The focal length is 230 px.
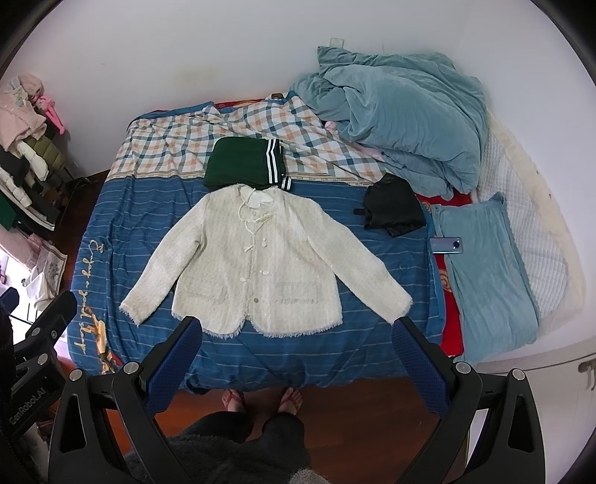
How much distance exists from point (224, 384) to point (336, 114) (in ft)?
4.58

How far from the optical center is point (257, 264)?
88.5 cm

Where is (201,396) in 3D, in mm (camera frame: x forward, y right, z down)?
(1116, -545, 854)

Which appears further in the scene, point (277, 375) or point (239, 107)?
point (239, 107)

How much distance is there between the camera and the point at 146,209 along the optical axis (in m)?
0.98

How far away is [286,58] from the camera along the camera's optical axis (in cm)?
115.7

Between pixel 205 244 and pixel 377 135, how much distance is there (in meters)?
0.93

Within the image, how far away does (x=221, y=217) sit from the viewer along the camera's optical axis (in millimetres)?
956

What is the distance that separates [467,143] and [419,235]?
1.788ft

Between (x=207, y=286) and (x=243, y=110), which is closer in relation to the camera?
(x=207, y=286)

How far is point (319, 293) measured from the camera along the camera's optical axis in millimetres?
843

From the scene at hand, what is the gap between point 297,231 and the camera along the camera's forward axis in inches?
37.15

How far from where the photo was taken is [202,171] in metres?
1.10

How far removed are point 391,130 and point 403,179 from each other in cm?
27.1

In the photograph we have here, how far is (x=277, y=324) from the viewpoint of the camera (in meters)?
0.78

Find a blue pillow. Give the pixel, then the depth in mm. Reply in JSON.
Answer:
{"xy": [484, 268], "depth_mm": 839}

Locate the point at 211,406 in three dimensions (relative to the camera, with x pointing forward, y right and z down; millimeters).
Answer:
(1096, -485, 908)
